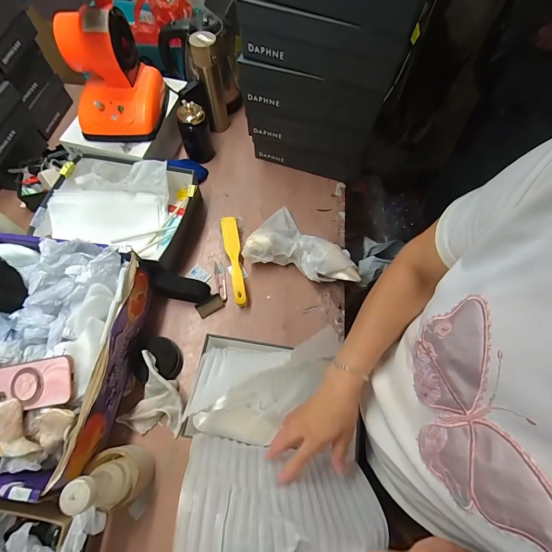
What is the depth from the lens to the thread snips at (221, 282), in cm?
71.2
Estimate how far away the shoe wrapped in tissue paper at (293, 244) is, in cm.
71.3
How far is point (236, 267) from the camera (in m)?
0.701
